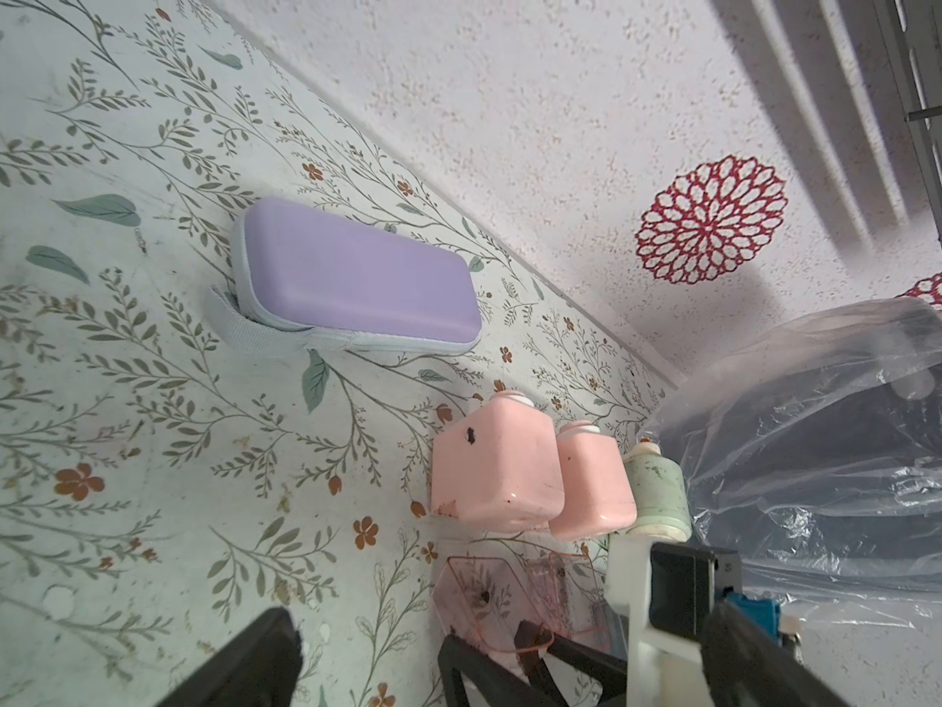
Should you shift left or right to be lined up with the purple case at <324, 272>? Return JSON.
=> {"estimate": "left"}
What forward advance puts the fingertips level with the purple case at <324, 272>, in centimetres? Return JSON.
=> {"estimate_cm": 17.9}
